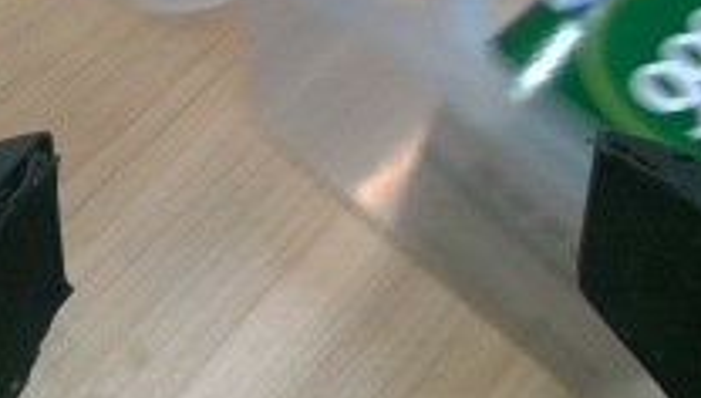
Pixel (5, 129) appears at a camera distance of twenty-three centimetres.
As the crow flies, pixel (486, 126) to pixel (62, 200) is fourteen centimetres.
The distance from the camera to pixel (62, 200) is twenty-two centimetres.
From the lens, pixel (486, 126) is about fifteen centimetres away.
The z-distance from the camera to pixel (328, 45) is twenty centimetres.
